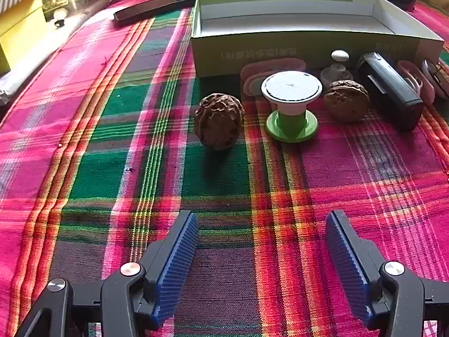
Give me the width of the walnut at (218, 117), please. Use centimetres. 2.7cm.
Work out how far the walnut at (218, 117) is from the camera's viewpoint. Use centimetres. 14.0cm.
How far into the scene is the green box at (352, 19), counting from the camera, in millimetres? 309mm.
